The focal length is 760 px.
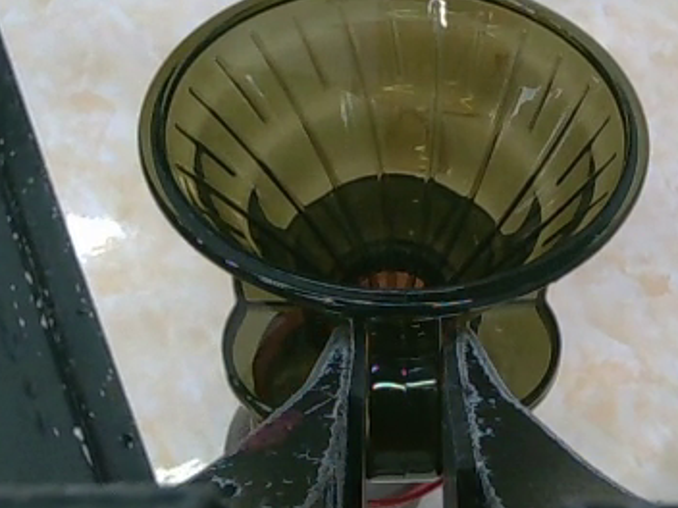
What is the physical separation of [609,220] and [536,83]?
0.176ft

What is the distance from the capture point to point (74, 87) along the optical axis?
41.2cm

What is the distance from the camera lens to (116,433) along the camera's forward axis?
1.123ft

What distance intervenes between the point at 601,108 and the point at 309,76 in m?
0.072

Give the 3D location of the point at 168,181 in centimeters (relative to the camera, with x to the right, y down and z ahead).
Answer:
(-3.2, -1.4, 14.8)

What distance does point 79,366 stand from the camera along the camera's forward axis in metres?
0.353

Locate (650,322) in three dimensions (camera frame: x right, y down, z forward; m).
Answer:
(0.170, 0.038, 0.396)

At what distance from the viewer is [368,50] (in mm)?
190

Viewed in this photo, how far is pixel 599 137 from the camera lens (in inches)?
6.39

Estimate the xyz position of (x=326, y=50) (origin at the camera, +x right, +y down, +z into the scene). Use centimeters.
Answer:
(-0.3, -5.0, 18.8)

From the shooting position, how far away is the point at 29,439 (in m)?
0.334

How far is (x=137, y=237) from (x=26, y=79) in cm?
10.9

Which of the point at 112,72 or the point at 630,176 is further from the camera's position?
the point at 112,72

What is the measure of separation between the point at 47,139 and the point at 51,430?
0.484 feet

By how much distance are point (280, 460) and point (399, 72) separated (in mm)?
130

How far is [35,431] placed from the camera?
1.101 feet

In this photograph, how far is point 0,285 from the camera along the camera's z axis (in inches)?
14.21

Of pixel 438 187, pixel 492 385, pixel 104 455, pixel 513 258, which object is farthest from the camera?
pixel 104 455

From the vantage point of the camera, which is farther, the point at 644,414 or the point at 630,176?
the point at 644,414

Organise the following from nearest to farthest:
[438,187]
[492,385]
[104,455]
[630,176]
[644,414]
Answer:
1. [492,385]
2. [630,176]
3. [438,187]
4. [104,455]
5. [644,414]

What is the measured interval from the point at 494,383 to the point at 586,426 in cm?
28.5

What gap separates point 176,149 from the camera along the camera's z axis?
0.531 feet
